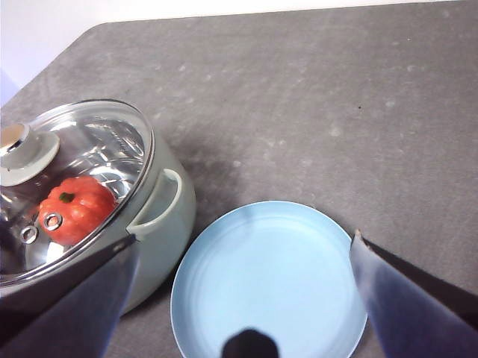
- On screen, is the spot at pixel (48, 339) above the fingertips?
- No.
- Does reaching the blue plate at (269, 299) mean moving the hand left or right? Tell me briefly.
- Pretty sure it's right.
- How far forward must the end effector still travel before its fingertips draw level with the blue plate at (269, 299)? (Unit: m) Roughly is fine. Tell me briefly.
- 0.16 meters from the fingertips.
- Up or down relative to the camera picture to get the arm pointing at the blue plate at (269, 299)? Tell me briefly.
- Down from the camera's view.
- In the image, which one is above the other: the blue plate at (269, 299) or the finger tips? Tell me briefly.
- In the image, the finger tips are above the blue plate at (269, 299).
